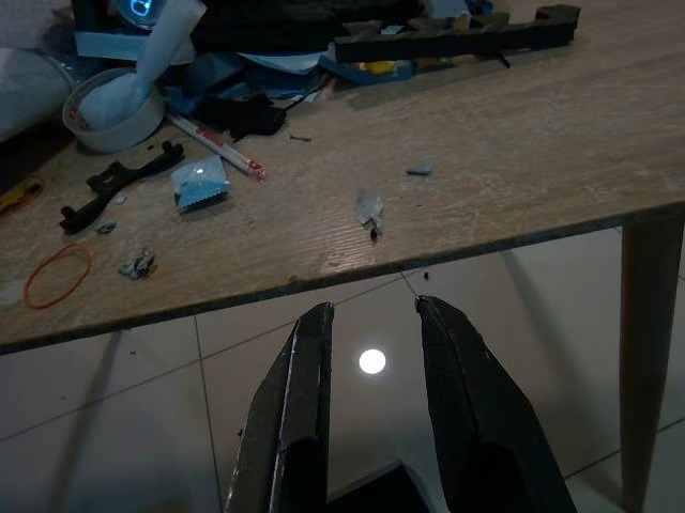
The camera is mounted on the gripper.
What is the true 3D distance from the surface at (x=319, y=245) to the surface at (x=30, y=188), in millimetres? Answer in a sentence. The straight-line distance between the surface at (x=319, y=245) and the surface at (x=30, y=188) is 278mm.
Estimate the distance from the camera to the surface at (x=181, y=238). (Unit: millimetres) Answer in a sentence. The photo places the surface at (x=181, y=238) at a depth of 279mm.
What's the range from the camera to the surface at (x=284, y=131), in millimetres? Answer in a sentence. As far as I can tell, the surface at (x=284, y=131) is 354mm from the camera.
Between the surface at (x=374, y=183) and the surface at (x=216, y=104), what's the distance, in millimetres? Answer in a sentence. The straight-line distance between the surface at (x=374, y=183) and the surface at (x=216, y=104) is 188mm.
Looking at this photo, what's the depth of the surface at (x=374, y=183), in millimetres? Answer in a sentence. In this image, the depth of the surface at (x=374, y=183) is roughly 281mm.
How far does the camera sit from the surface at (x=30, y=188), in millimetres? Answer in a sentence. Measured from the camera, the surface at (x=30, y=188) is 359mm away.
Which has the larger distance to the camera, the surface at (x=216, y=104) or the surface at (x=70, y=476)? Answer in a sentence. From the camera's viewpoint, the farther of the surface at (x=216, y=104) and the surface at (x=70, y=476) is the surface at (x=70, y=476).
